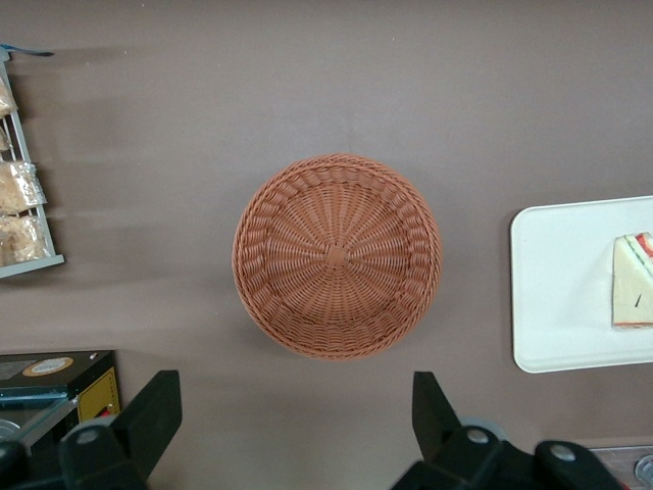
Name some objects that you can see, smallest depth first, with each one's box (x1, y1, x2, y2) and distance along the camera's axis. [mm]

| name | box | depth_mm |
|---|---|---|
| black yellow box | [0, 350, 120, 452] | 508 |
| packaged bread | [0, 161, 46, 215] | 545 |
| packaged bread | [0, 215, 50, 265] | 557 |
| round wicker basket | [233, 154, 442, 360] | 593 |
| white rectangular tray | [511, 196, 653, 373] | 606 |

